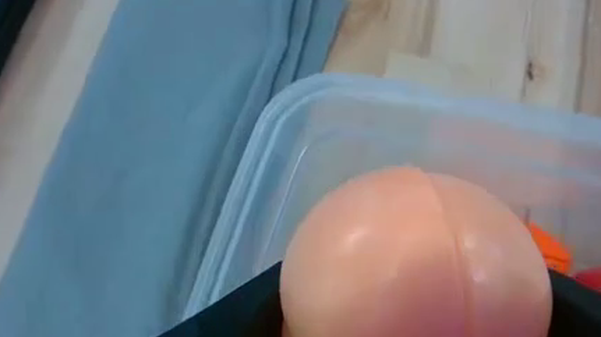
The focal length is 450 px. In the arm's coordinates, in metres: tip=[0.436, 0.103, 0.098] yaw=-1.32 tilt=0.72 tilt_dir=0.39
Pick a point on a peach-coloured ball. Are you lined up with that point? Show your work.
Peach-coloured ball: pixel (416, 298)
Going straight down, the gripper lands at: (398, 279)
Offset right in the image ≈ 0.004 m
Offset up in the image ≈ -0.010 m
Image right, in the arm's axes = (cos(yaw), sin(yaw)) = (cos(-1.32), sin(-1.32)) = (0.248, -0.969)
Image up, in the arm's axes = (-sin(yaw), cos(yaw)) = (0.969, 0.248)
Move = offset right * image right + offset up * image up = 0.004 * (0.248, -0.969) + (-0.010) * (0.969, 0.248) = (-0.009, -0.006) m
Target = tip + move = (0.436, 0.103) + (-0.009, -0.006) = (0.427, 0.097) m
Distance to move = sqrt((-0.009)^2 + (-0.006)^2) = 0.011 m
Lined up (within 0.02 m)? 0.011 < 0.02, so yes
